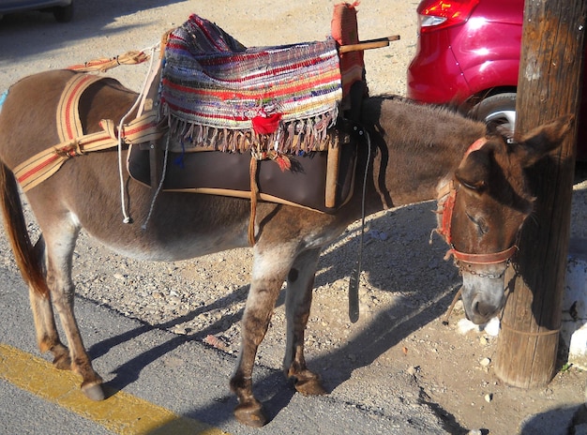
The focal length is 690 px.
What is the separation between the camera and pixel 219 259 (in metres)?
5.03

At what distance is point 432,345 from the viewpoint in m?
4.05

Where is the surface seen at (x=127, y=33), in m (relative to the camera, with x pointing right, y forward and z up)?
(-2.83, 11.74, 3.14)

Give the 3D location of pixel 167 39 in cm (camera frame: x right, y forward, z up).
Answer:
(-59, 323, 83)

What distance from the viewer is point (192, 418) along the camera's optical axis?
3.44 meters

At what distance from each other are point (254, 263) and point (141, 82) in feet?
20.7

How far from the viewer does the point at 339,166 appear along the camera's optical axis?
3.07m

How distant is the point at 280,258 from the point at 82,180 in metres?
1.03

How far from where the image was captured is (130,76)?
9.38 metres

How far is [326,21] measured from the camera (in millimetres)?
11383

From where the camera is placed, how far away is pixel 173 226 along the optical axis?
3316mm

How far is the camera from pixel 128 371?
151 inches

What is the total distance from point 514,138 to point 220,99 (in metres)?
1.29

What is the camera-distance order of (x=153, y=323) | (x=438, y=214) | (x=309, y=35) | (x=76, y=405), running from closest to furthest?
(x=438, y=214)
(x=76, y=405)
(x=153, y=323)
(x=309, y=35)

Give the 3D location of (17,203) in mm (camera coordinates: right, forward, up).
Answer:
(-1532, 3826, 75)

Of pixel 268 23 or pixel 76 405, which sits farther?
pixel 268 23

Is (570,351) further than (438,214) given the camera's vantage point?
Yes

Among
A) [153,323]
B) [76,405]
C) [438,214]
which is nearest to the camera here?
[438,214]

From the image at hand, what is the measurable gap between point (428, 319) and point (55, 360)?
2.22m

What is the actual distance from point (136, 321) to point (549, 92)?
8.88 ft

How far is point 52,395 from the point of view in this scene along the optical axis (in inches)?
143

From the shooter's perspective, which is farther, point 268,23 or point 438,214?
point 268,23

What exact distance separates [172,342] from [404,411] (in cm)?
143
